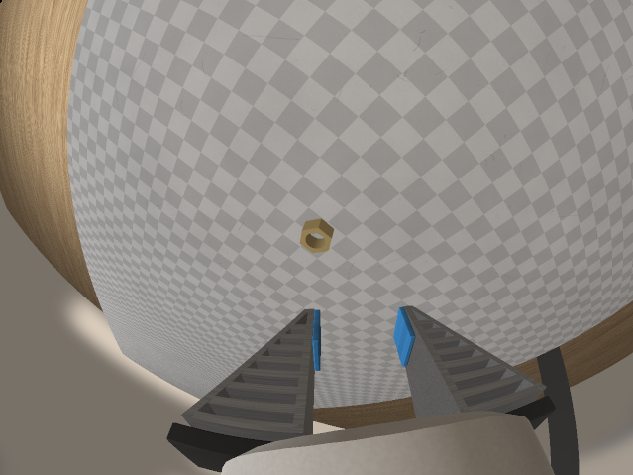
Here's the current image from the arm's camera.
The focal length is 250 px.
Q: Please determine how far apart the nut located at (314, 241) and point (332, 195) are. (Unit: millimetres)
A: Around 30 mm
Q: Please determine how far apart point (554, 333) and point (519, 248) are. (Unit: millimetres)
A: Around 154 mm
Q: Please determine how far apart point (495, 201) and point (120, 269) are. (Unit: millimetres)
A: Around 360 mm
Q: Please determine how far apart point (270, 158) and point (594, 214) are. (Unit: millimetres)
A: Around 193 mm
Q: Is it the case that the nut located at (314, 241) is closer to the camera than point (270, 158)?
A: No
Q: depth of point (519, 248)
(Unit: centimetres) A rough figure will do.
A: Around 11 cm
